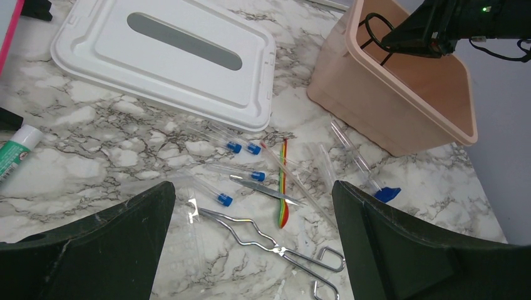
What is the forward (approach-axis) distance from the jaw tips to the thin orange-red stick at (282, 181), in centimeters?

14.8cm

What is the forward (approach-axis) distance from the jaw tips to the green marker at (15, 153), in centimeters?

8.7cm

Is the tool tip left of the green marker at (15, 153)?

no

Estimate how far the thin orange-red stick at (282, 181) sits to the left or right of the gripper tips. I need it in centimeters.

right 2.9cm

